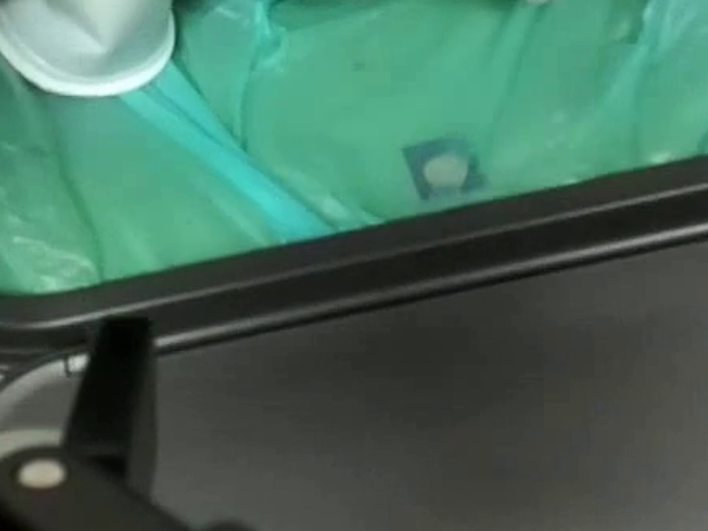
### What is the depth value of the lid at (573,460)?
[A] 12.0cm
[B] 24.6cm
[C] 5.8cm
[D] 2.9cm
[B]

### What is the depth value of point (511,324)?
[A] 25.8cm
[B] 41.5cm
[A]

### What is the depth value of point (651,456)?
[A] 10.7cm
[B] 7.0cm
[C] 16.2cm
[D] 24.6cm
[D]

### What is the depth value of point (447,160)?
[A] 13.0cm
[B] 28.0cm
[B]

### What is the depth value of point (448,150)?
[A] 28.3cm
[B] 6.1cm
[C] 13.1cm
[A]

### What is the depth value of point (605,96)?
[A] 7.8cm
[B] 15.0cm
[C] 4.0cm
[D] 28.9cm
[D]

